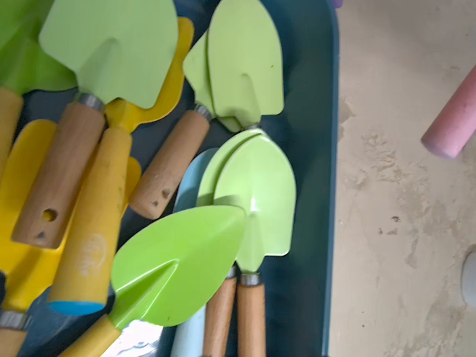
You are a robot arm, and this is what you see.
<question>If the aim is to nudge the yellow shovel seen at [3, 225] so it ends up further from the green-bladed shovel seen at [179, 261], should the gripper contact the yellow shovel seen at [3, 225] on its left or right side from the camera's perspective?</question>
<answer>right</answer>
<question>If the gripper swept sideways toward the yellow shovel seen at [3, 225], which of its sides, left or right, would the gripper reach first, as seen from the camera?</question>
<answer>right</answer>
